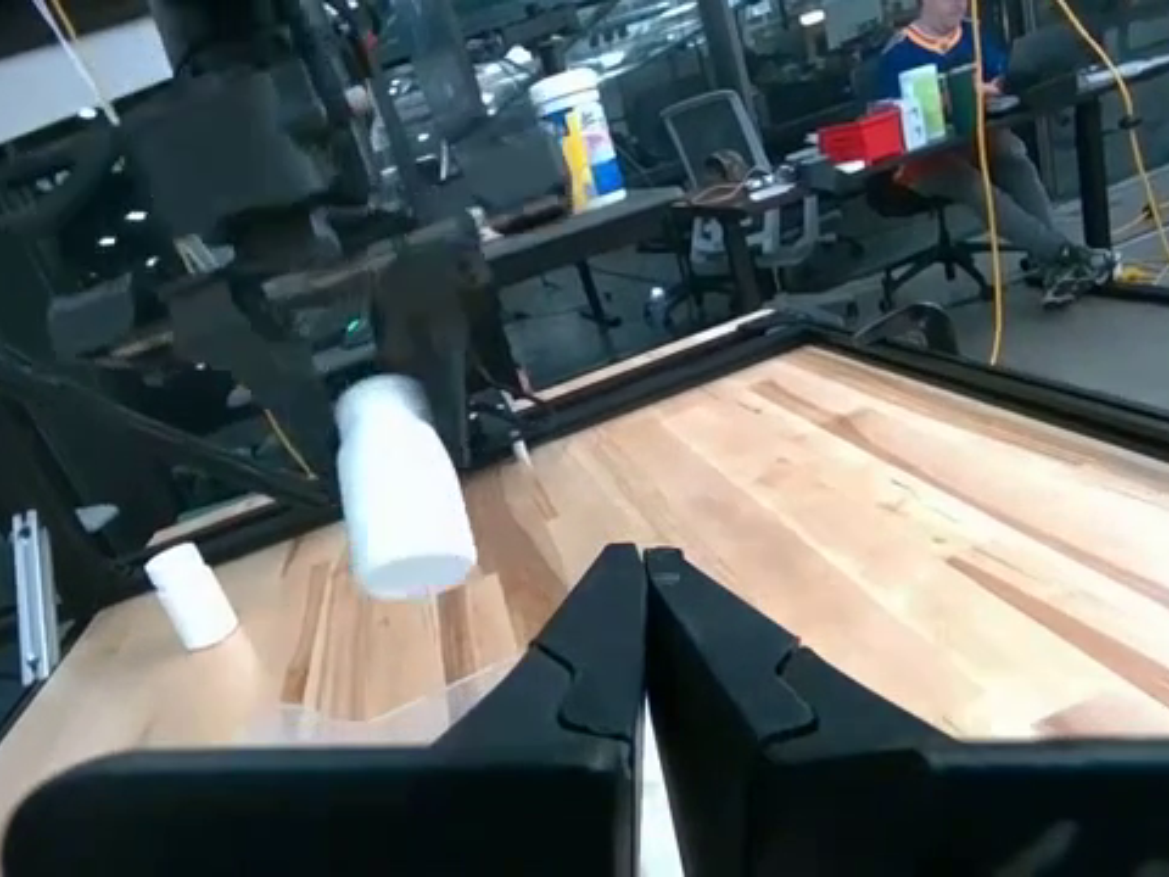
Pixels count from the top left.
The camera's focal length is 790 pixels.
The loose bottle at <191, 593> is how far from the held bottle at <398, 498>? About 42.7 cm.
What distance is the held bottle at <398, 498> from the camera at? About 24.0 cm.
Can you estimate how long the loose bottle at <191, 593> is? About 8.1 cm.
